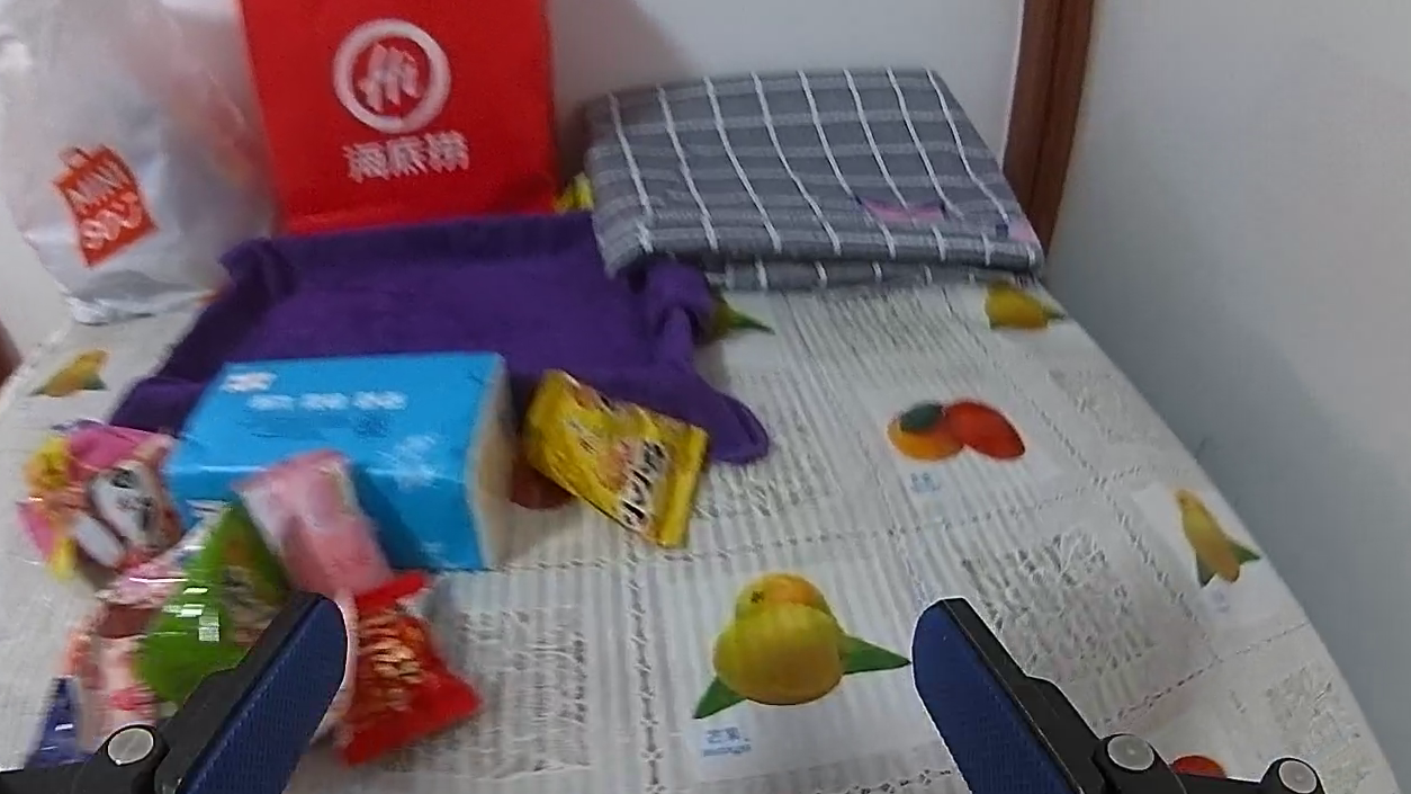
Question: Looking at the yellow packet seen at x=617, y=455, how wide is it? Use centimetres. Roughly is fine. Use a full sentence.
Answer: The real-world width of the yellow packet seen at x=617, y=455 is close to 5 cm.

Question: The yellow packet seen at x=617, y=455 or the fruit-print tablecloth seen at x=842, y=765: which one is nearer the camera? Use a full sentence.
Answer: Depth-wise, of the yellow packet seen at x=617, y=455 and the fruit-print tablecloth, the nearer is the fruit-print tablecloth.

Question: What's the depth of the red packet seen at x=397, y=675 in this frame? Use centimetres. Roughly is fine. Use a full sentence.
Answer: The camera depth at the red packet seen at x=397, y=675 is 23 cm.

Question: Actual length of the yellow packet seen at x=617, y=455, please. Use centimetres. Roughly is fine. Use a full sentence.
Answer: Judging from the image, the yellow packet seen at x=617, y=455 is about 9 cm long.

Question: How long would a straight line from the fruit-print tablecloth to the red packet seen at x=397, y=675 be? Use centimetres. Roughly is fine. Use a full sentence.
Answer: A straight line from the fruit-print tablecloth to the red packet seen at x=397, y=675 would be 16 cm long.

